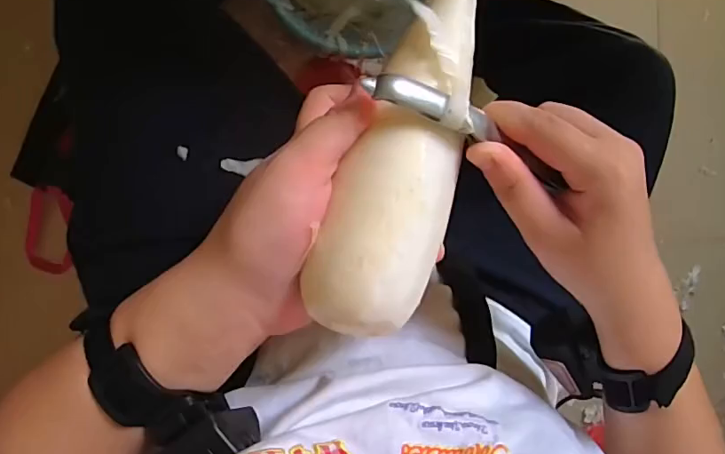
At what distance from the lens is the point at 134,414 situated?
24.6 centimetres

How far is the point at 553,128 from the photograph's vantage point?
0.24 metres

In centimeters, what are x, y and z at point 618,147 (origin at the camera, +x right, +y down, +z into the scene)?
(12.7, -3.8, 24.3)

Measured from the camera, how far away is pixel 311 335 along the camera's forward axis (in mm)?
309

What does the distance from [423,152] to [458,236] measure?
213 millimetres

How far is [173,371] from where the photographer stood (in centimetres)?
24.9

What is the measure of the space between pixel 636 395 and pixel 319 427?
0.19 meters

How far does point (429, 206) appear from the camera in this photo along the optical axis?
238 millimetres

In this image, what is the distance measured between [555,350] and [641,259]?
10.4 centimetres

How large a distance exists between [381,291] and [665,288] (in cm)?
17.0

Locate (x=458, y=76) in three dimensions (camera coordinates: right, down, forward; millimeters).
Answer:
(46, -68, 241)

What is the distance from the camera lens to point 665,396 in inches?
10.92

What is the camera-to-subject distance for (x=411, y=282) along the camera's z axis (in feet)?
0.77

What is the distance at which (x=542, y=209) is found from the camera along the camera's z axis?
0.25m

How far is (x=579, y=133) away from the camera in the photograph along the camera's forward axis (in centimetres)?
24.3

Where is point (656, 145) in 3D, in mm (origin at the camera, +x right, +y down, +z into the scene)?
(320, -87, 518)
